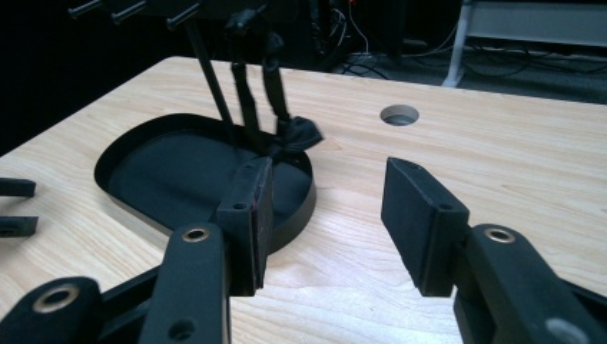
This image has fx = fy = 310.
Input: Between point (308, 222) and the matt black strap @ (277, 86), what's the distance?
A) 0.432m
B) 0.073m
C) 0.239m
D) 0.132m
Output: D
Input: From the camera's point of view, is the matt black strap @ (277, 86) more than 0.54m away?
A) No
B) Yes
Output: A
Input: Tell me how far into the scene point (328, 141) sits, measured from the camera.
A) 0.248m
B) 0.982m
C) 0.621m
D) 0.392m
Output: D
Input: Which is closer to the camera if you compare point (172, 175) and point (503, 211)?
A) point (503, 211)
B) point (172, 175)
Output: A
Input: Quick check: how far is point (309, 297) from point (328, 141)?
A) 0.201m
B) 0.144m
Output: A
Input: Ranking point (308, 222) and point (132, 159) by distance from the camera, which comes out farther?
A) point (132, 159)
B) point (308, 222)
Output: A
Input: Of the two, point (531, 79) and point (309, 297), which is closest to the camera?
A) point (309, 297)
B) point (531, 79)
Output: A
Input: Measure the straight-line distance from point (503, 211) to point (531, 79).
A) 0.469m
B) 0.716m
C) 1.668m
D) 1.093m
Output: C
